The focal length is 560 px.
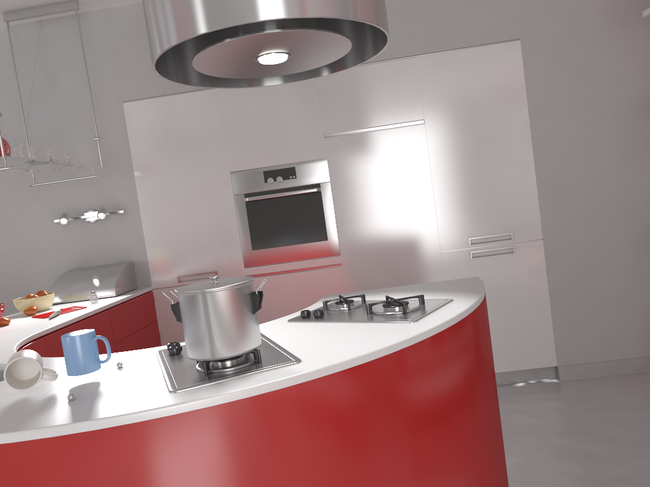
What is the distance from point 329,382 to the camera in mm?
1247

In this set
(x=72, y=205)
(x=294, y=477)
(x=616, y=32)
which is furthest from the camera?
(x=72, y=205)

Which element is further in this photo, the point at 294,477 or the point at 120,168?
the point at 120,168

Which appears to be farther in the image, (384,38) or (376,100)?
(376,100)

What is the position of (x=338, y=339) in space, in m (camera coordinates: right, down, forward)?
(0.04, 0.25, 1.47)

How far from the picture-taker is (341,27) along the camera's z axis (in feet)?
5.81

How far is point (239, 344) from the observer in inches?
50.6

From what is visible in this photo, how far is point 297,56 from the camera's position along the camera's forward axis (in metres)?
1.58

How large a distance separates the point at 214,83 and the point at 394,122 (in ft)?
5.70

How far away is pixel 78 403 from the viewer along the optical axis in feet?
4.00

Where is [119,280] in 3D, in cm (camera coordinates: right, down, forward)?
(-120, 22, 330)

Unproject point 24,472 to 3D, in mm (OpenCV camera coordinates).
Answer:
(-583, 444, 1093)

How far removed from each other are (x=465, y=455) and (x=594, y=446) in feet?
4.31

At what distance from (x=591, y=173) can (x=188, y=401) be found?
2911 millimetres

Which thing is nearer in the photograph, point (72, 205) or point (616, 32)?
point (616, 32)

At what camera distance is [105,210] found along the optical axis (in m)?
3.51

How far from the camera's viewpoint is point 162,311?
3.54 meters

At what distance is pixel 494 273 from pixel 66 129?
9.08 ft

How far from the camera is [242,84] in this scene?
1842mm

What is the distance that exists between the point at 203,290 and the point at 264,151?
7.41 feet

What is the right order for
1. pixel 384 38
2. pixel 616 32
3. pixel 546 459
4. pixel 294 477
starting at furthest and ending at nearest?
pixel 616 32, pixel 546 459, pixel 384 38, pixel 294 477

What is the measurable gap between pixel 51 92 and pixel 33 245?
38.0 inches

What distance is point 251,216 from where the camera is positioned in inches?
136
